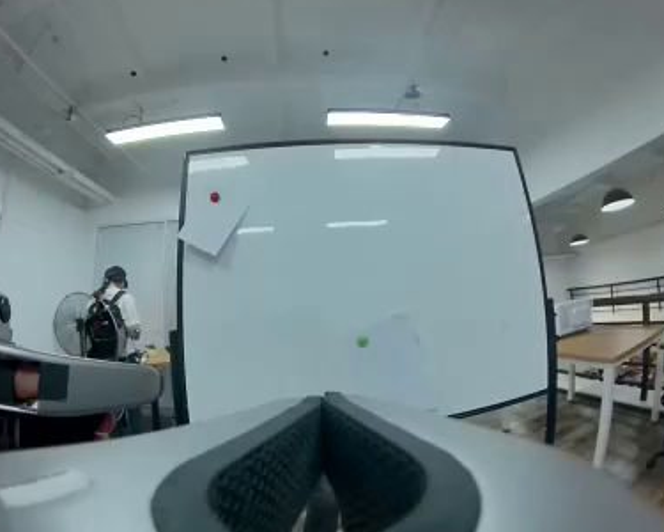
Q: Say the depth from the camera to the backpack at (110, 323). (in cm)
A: 97.4
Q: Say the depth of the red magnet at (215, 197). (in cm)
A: 72.6
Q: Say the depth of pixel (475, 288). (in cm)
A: 75.0
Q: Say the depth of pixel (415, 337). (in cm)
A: 71.4
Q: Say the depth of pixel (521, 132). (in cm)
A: 330.6
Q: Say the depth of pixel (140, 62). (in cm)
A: 194.3
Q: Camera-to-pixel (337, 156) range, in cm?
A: 77.5
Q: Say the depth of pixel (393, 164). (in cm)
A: 78.8
